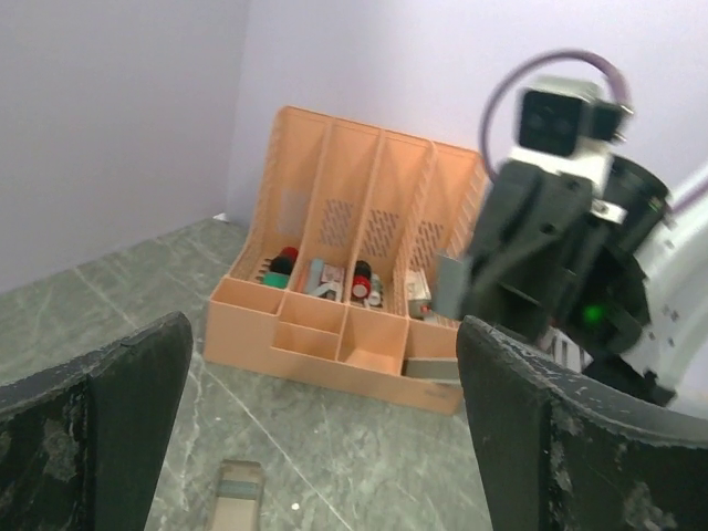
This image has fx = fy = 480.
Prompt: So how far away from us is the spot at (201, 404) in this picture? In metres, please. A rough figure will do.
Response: ~0.53 metres

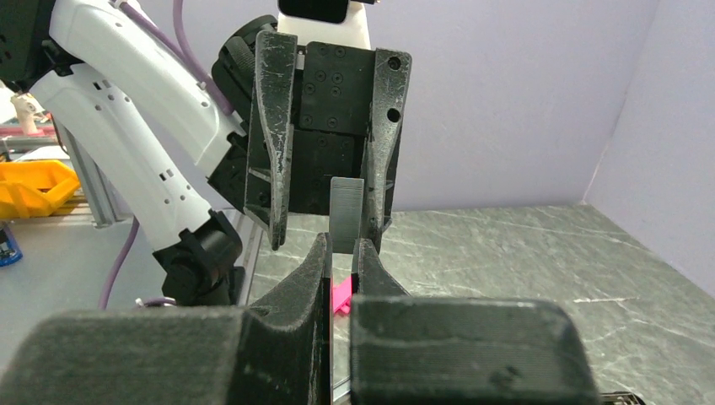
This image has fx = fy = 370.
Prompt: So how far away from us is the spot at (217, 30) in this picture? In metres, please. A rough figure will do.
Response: ~0.59 metres

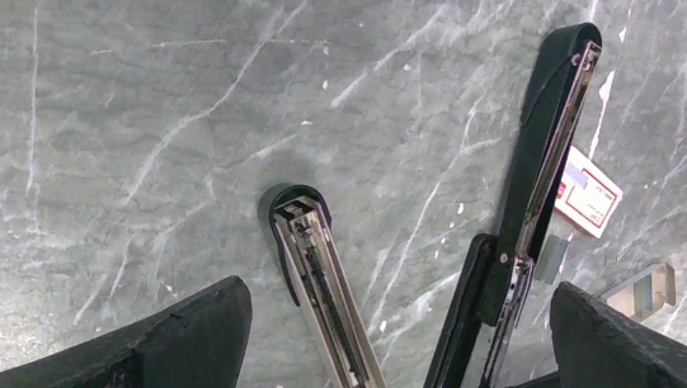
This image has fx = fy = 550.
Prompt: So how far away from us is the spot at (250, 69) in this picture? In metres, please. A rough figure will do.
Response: ~0.26 metres

